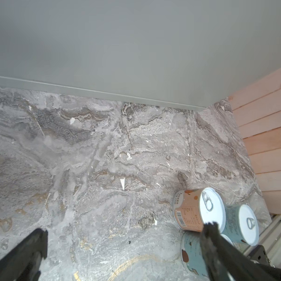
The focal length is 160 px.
> Looking at this frame, how far are the fingertips from the pink can @ (191, 211)? Answer in millimeters.
233
